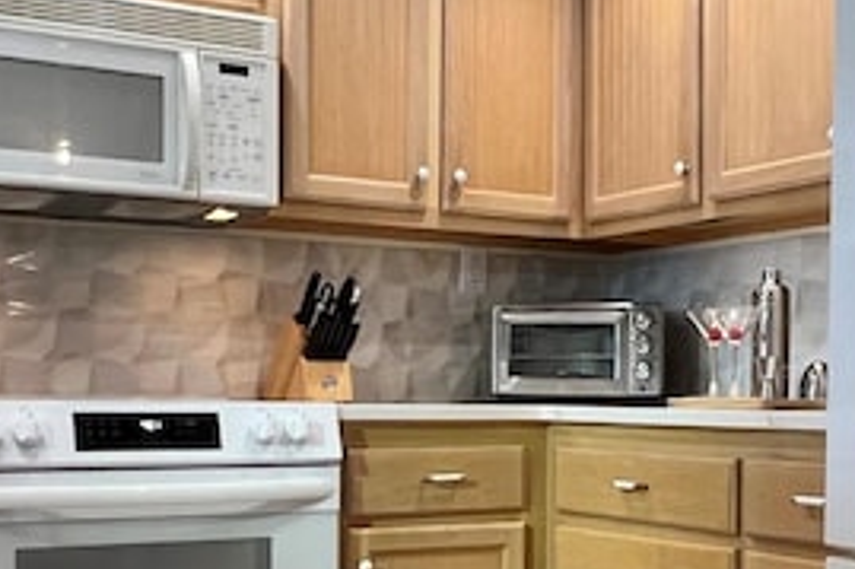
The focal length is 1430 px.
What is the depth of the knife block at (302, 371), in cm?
345.1
